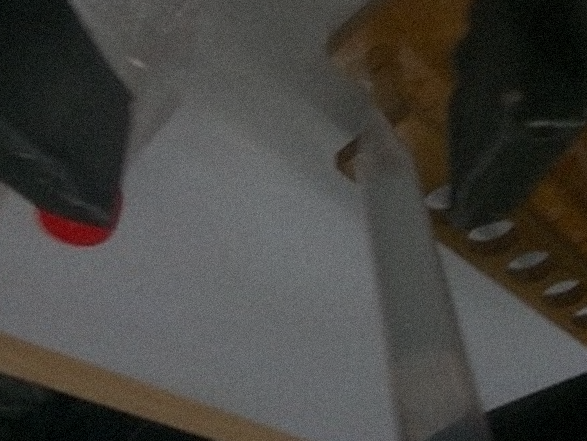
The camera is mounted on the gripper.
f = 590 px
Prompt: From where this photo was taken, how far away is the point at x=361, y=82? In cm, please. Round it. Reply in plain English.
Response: The camera is 27 centimetres from the point at x=361, y=82.

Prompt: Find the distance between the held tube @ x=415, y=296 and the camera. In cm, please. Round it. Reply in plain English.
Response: Maybe 12 centimetres.

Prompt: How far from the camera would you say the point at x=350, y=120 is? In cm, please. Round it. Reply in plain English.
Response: That's 30 centimetres.

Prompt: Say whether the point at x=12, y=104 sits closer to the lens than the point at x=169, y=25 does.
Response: Yes.

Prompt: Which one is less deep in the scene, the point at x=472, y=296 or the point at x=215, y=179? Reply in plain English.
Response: The point at x=215, y=179 is closer to the camera.

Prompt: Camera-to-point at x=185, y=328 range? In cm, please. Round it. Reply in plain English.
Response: Depth: 44 centimetres.

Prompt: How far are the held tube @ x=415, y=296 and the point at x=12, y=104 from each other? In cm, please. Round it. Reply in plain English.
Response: It's about 8 centimetres.

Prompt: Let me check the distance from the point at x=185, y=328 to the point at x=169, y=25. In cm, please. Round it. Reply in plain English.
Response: Best guess: 25 centimetres.

